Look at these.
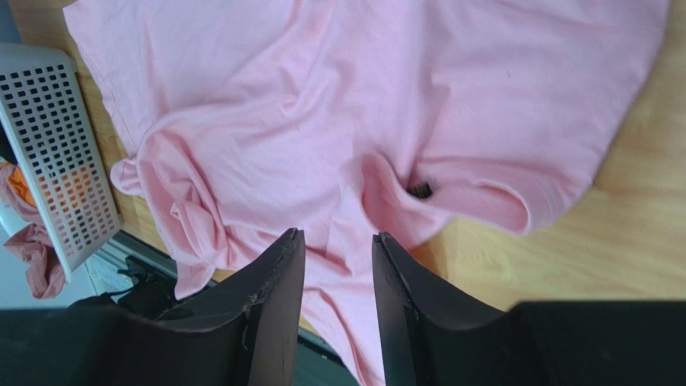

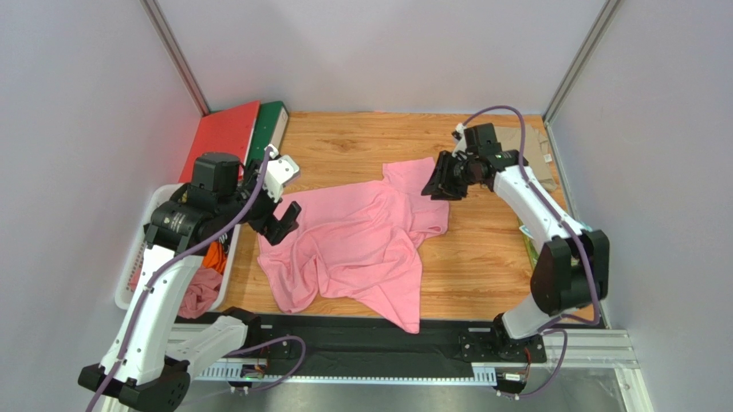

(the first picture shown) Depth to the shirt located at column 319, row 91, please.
31.1 cm

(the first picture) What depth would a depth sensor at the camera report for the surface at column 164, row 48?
39.7 cm

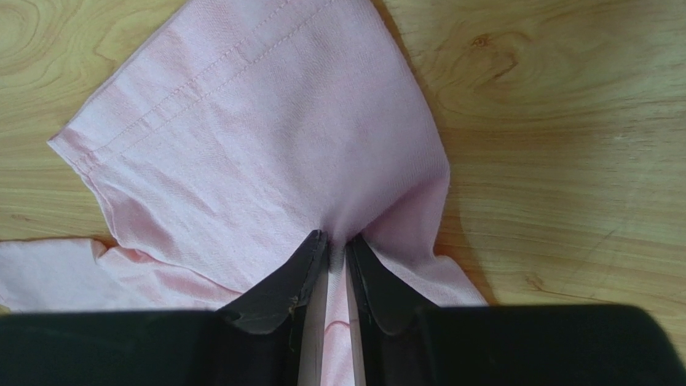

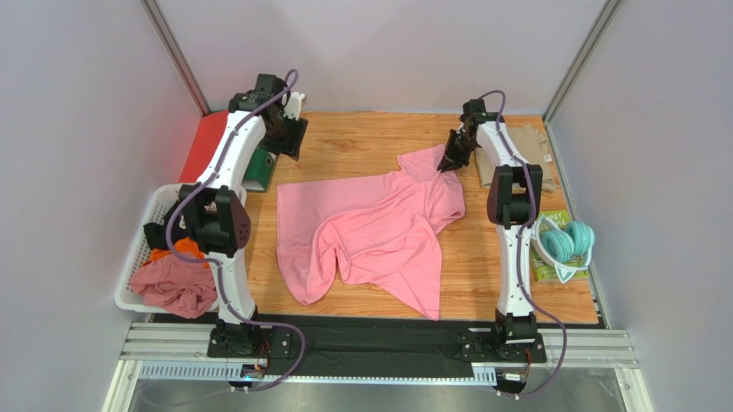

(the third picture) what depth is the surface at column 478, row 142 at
10.7 cm

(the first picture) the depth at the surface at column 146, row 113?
46.2 cm

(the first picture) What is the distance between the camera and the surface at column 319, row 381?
47.8 cm

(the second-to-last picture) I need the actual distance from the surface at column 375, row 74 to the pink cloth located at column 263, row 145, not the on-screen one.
4.8 cm

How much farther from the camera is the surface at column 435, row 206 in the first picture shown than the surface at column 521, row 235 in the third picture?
16.6 cm

